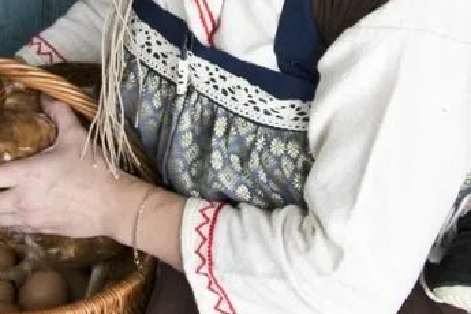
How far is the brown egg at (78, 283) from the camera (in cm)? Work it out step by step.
Endpoints: (75, 268), (75, 301)
Actual span: about 4.4 cm
Apparent span = 301 - 268 = 33 px
Focal length: about 1500 px
Depth = focal length * actual span / apparent span = 1500 * 4.4 / 33 = 200.0 cm
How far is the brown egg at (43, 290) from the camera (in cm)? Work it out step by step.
Endpoints: (18, 290), (68, 290)
Actual span: about 6.4 cm
Apparent span = 68 - 18 = 50 px
Depth = focal length * actual span / apparent span = 1500 * 6.4 / 50 = 192.0 cm
